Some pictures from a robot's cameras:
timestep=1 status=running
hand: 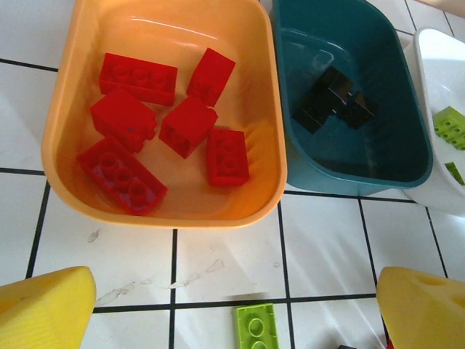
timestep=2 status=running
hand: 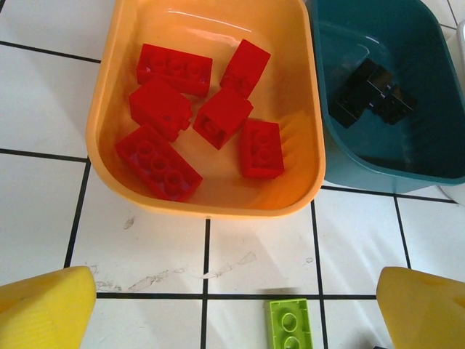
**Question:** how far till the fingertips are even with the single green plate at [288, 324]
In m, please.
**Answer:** 0.08

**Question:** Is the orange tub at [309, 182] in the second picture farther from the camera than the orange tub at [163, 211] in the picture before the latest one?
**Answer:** no

